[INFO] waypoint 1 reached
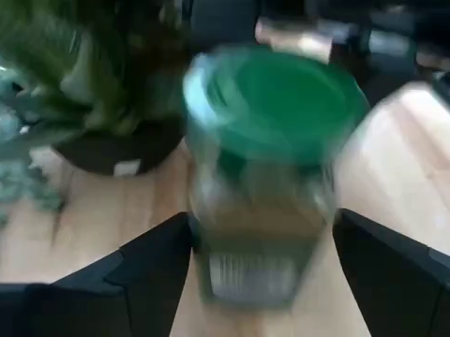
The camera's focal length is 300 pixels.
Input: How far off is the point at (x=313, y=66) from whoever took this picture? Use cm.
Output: 7.7
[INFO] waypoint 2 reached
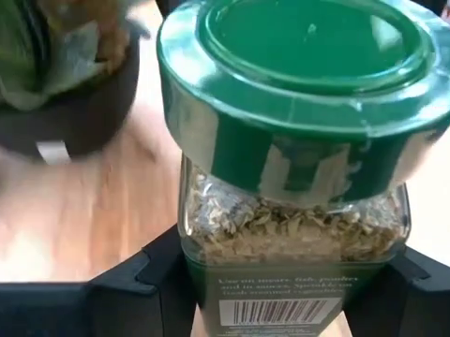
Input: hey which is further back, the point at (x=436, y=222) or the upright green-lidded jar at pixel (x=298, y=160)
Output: point at (x=436, y=222)
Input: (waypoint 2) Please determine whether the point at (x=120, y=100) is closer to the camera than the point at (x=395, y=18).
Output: No.
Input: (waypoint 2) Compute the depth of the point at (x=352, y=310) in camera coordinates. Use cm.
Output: 7.9
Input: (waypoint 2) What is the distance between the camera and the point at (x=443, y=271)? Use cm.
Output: 5.9
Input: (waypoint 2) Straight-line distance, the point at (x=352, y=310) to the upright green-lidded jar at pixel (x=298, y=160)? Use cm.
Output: 5.6
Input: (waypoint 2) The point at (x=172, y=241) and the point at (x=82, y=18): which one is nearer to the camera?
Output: point at (x=172, y=241)
